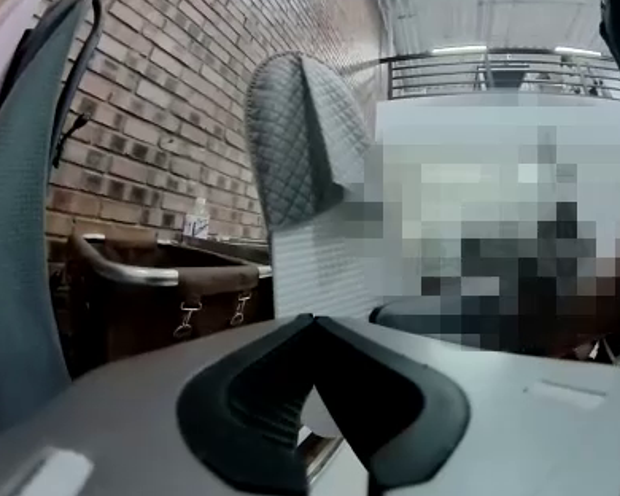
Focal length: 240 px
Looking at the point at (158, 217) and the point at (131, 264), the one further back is the point at (158, 217).
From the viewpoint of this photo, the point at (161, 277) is 286 mm away.
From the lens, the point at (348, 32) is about 1799 mm away.
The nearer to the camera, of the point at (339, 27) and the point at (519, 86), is the point at (339, 27).
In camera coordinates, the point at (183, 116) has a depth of 674 mm.
